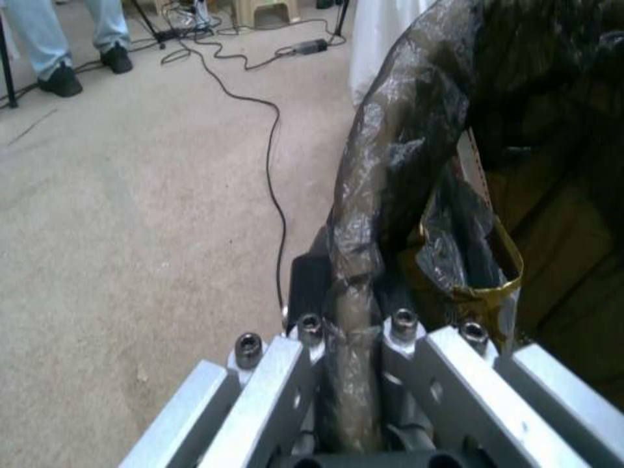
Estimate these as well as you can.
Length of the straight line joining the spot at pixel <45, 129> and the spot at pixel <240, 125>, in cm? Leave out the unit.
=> 66.7
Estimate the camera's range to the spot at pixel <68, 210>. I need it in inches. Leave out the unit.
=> 31.6
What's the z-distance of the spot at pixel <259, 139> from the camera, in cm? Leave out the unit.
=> 101.1
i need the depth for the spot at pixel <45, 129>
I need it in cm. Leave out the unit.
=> 107.9
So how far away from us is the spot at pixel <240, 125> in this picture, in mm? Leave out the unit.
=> 1072
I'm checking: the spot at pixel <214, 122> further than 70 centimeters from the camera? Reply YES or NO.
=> YES.
